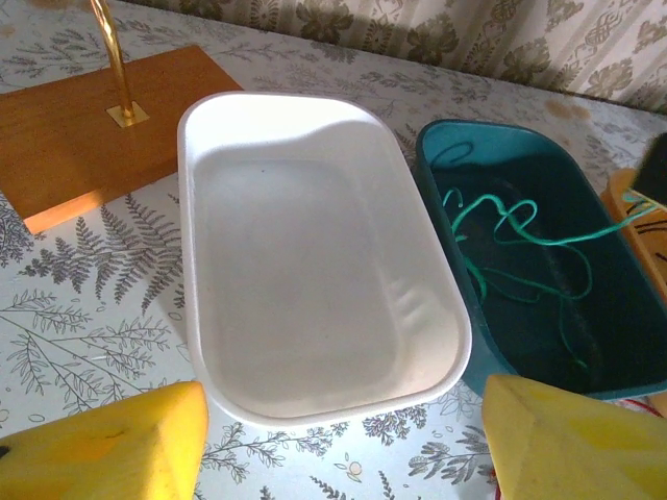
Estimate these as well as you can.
**Would the left arm have the shorter reach to the teal bin at (615, 328), if arms stood at the photo's left and right edges?
Options: yes | no**
no

**Which side should I shove the teal bin at (615, 328) from, left or right, so it slides out of the frame across the more distant side edge?
Options: right | left**
right

